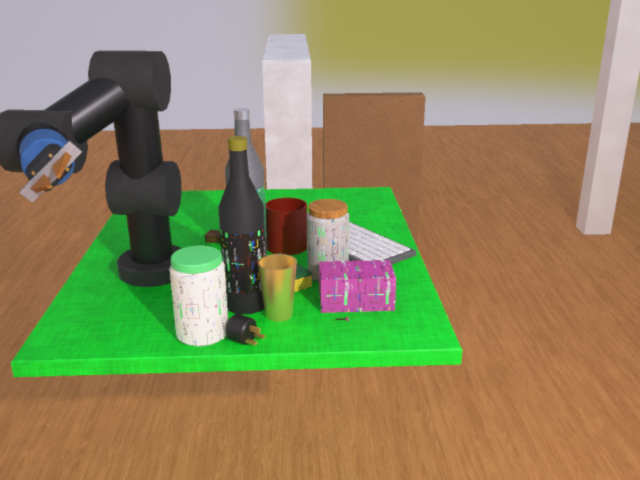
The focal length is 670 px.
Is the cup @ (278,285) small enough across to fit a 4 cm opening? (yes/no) No.
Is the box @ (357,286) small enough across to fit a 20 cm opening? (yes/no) Yes.
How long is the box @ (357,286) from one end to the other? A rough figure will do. 13 cm.
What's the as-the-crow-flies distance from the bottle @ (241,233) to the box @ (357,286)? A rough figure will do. 22 cm.
